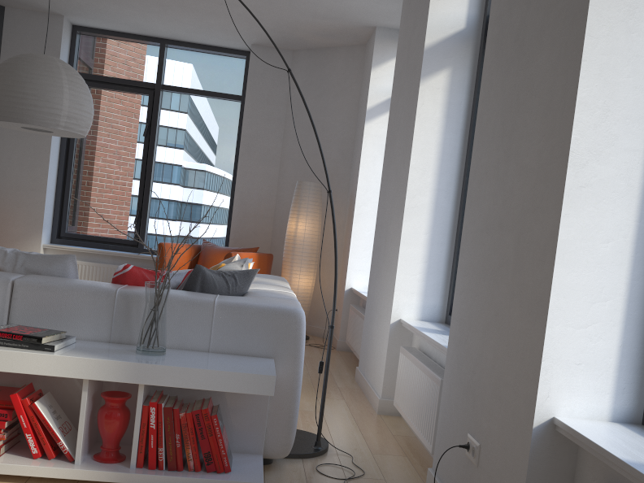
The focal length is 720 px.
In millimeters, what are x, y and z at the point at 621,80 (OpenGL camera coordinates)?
(875, 471, -2098)

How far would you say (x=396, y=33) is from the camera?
6.67 m

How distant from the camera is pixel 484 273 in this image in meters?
2.72

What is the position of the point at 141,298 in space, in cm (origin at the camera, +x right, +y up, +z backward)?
(-76, -24, -307)

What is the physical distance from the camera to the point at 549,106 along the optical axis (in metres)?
2.29

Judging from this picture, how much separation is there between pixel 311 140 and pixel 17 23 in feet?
10.7

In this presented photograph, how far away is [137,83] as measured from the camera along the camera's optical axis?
26.8 ft

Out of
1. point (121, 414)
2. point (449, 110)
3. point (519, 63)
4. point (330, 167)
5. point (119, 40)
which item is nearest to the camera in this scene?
point (519, 63)

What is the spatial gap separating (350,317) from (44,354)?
13.0 ft

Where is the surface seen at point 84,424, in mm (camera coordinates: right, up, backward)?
(-902, -699, -2752)

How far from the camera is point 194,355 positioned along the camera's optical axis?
296cm

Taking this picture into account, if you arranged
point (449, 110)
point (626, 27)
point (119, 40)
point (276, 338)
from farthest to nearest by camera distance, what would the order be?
1. point (119, 40)
2. point (449, 110)
3. point (276, 338)
4. point (626, 27)

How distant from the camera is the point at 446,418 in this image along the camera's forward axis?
2.98 meters

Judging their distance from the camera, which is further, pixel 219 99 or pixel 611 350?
pixel 219 99

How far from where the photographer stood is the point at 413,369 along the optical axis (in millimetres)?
3824

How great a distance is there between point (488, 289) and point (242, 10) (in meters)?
4.84

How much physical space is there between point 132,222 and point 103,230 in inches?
12.9

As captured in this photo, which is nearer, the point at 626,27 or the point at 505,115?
the point at 626,27

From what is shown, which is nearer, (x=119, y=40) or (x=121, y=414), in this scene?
(x=121, y=414)

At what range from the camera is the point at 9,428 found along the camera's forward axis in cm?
282

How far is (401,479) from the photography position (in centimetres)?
321

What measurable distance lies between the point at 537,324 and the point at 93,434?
1838 millimetres

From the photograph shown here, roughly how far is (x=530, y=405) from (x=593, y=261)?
47 centimetres
